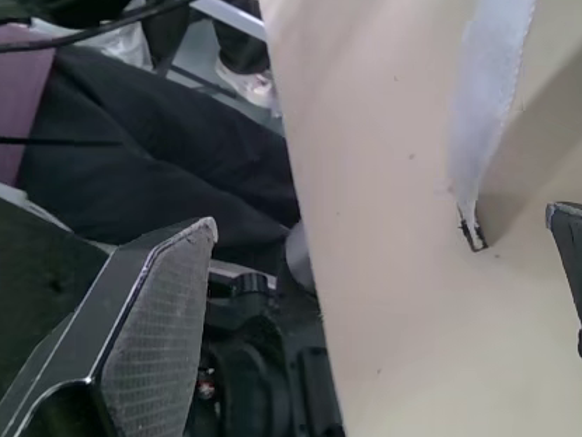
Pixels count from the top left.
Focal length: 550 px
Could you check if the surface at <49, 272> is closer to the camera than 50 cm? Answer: Yes
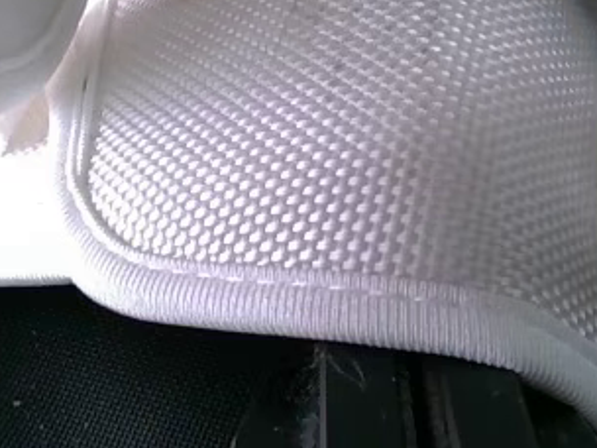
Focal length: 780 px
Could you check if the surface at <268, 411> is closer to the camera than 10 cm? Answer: Yes
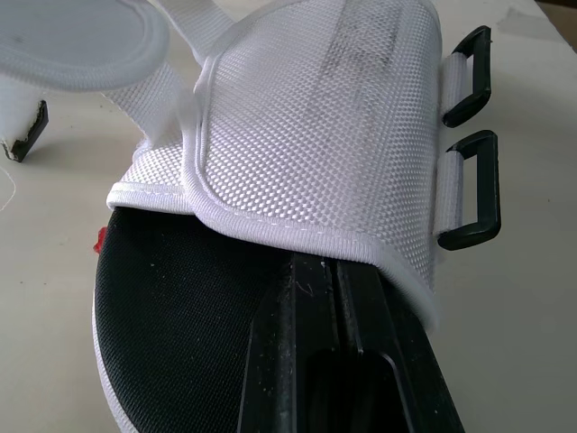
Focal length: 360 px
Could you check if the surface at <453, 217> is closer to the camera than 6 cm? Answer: No
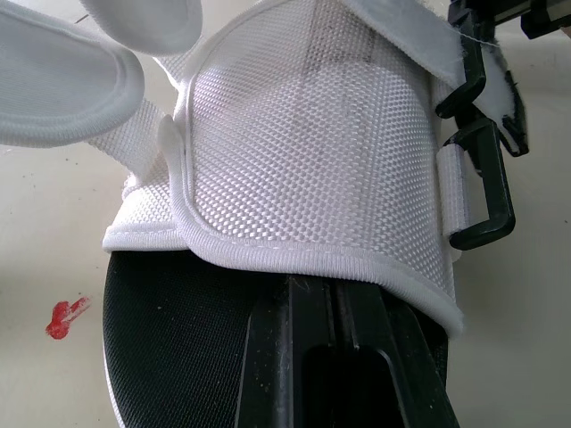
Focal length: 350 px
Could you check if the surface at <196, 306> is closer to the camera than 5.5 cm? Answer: No
